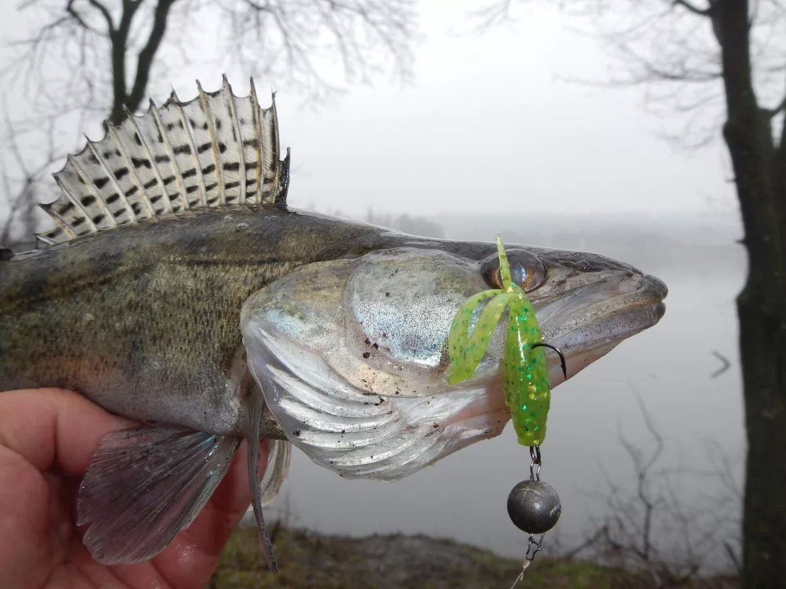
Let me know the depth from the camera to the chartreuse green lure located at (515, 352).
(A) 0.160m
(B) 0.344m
(A) 0.160m

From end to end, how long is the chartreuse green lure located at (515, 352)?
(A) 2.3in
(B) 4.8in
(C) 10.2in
(A) 2.3in

